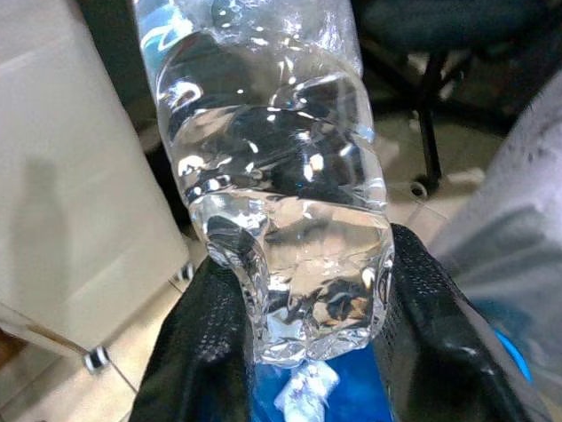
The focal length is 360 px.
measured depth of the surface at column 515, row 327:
40.2 centimeters
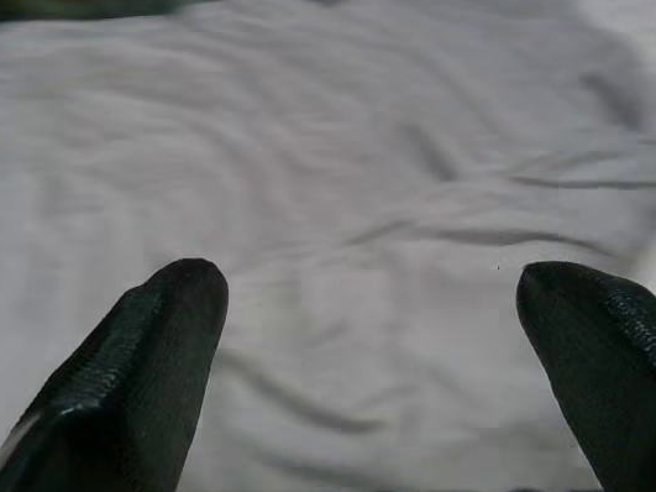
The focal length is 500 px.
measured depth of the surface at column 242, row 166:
59.2 centimeters
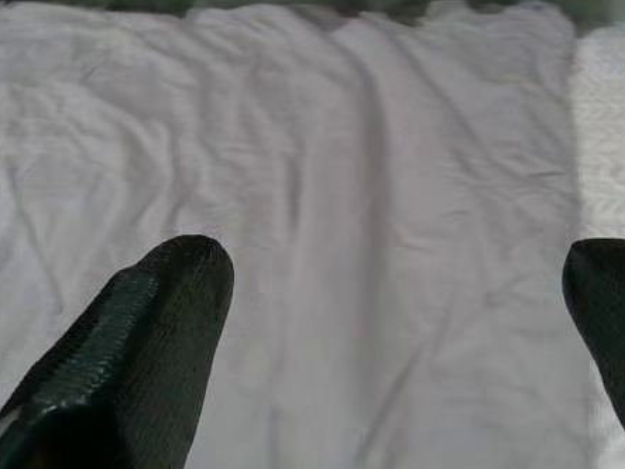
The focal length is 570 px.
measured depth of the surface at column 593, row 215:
55.4 centimeters
